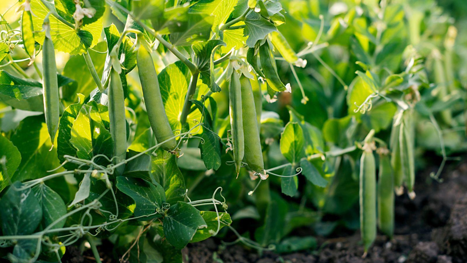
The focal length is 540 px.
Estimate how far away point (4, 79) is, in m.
0.402
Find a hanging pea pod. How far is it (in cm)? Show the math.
Pixel: (50, 83)
Opposite edges: (46, 17), (52, 144)
Size in the image = sqrt((52 - 46)**2 + (144 - 17)**2) = 127 px
Real size ~ 8.2 cm
Depth = focal length * real size / size in the image = 540 * 8.2 / 127 = 34.9 cm
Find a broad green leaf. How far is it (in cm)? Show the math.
Pixel: (67, 129)
Opposite edges: (60, 161), (78, 94)
Size in the image = sqrt((78 - 60)**2 + (161 - 94)**2) = 69 px
Real size ~ 4.9 cm
Depth = focal length * real size / size in the image = 540 * 4.9 / 69 = 38.3 cm
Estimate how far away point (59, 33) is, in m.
0.375
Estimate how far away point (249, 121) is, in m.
0.373
